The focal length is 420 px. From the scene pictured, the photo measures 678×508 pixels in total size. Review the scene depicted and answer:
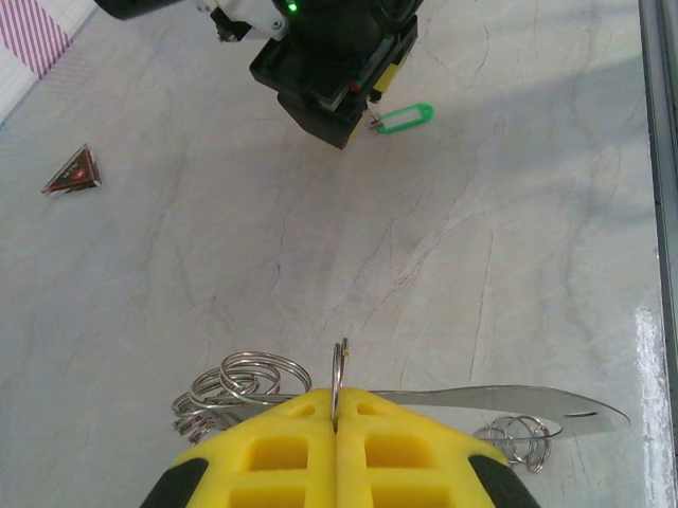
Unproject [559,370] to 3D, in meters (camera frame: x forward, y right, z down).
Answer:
(0.222, 0.122, 0.062)

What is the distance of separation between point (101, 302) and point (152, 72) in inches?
12.22

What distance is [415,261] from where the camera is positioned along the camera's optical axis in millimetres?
278

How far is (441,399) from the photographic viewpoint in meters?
0.229

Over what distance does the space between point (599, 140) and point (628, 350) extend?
0.150 m

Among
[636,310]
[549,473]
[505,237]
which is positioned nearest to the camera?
[549,473]

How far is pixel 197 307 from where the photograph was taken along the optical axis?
12.19 inches

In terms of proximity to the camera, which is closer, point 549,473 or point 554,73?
point 549,473

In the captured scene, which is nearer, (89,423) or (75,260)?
(89,423)

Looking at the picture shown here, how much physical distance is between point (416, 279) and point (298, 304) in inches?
3.23

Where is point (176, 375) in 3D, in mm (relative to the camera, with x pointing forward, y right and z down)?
(286, -108, 83)

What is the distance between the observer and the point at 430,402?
0.757 ft

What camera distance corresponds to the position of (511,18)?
0.373m

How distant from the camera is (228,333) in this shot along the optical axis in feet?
0.953

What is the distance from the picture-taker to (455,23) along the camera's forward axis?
390mm

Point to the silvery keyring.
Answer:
[337, 365]

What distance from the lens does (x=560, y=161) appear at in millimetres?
286

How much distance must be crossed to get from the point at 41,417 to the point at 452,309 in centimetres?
30.0
